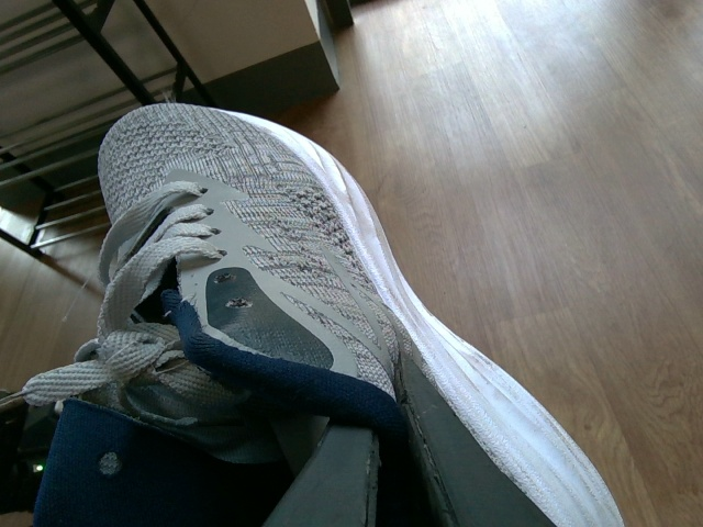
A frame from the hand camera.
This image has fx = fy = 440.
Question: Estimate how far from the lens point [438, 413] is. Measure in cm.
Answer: 7.4cm.

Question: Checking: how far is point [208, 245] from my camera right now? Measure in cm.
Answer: 10.8cm.

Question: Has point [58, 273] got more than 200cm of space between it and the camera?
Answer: No.

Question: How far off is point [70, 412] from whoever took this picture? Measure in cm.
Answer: 9.9cm.

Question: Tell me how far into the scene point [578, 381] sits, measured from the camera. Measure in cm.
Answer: 52.7cm.

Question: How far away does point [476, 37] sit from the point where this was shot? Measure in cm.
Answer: 95.5cm.

